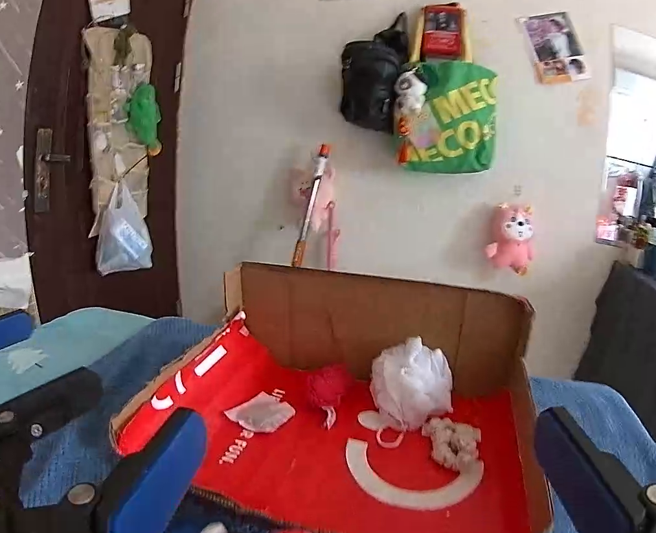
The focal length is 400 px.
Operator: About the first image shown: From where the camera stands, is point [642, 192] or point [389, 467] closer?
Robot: Point [389, 467]
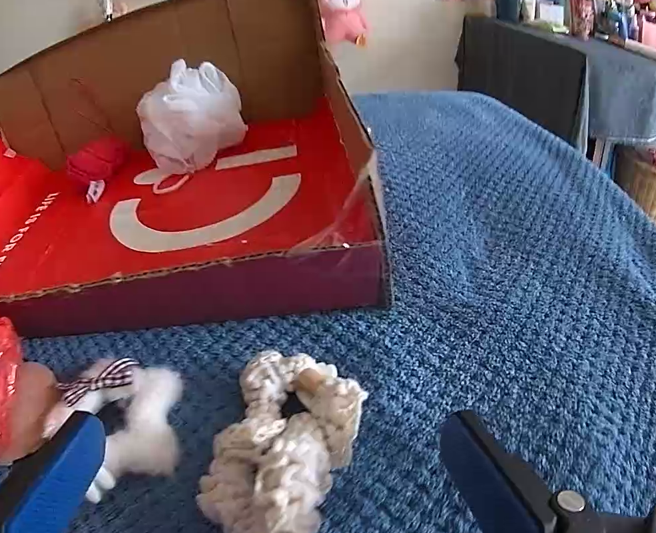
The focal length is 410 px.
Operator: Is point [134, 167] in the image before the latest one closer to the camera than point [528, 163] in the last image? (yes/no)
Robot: No
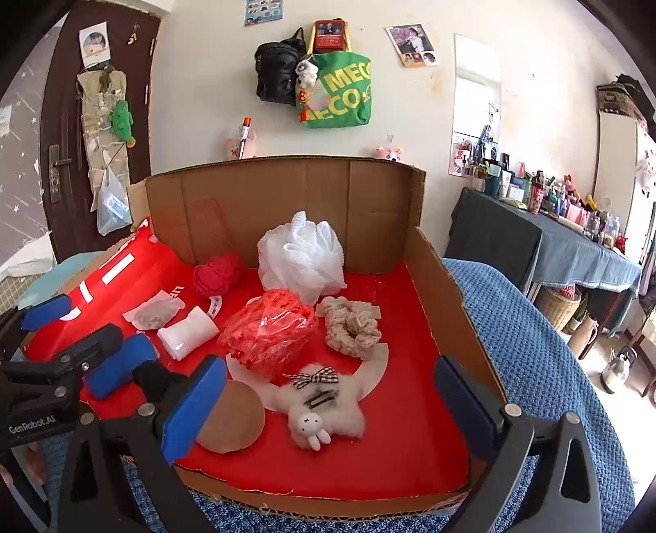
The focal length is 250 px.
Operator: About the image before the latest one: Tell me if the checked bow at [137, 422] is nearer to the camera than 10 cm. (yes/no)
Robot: No
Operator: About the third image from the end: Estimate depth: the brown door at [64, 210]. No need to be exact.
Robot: 110 cm
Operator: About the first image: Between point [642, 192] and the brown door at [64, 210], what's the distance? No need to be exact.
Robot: 203 cm
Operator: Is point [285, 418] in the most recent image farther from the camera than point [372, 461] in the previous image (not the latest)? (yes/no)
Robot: Yes
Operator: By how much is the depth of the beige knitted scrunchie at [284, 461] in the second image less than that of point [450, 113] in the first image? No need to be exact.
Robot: 104 cm
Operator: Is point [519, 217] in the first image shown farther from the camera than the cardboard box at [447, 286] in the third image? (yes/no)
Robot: Yes
